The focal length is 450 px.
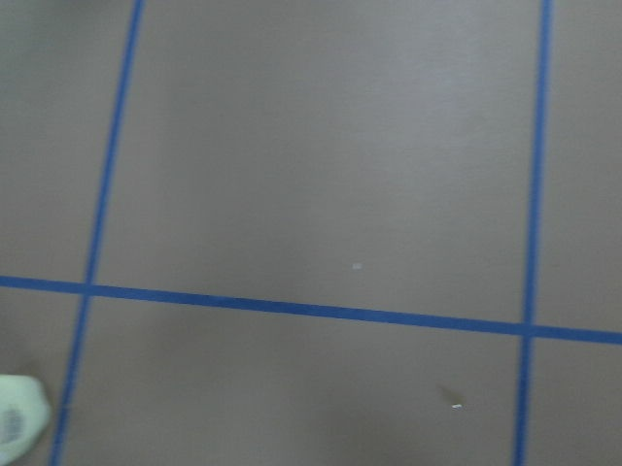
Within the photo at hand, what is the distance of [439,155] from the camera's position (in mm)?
409

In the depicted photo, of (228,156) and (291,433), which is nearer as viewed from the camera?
(291,433)

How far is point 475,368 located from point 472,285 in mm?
70

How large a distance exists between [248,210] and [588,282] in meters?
0.30

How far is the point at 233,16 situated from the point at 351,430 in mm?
403

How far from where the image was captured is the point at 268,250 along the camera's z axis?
408 mm

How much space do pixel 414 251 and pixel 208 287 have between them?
18.8 centimetres

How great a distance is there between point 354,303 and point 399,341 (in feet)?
0.17

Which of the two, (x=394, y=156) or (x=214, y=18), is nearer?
(x=394, y=156)

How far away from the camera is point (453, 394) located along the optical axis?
14.92 inches

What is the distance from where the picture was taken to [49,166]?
434 millimetres

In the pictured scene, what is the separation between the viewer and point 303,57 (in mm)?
432

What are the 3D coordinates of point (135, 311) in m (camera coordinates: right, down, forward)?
(-0.160, 0.073, 0.408)

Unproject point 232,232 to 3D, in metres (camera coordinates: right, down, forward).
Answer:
(-0.072, 0.001, 0.412)

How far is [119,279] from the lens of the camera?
413mm

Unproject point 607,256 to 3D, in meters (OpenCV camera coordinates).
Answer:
(0.256, 0.022, 0.386)

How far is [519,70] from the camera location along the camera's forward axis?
41.5cm

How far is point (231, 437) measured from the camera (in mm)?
386

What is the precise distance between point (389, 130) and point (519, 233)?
0.485ft

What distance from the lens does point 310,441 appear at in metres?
0.38
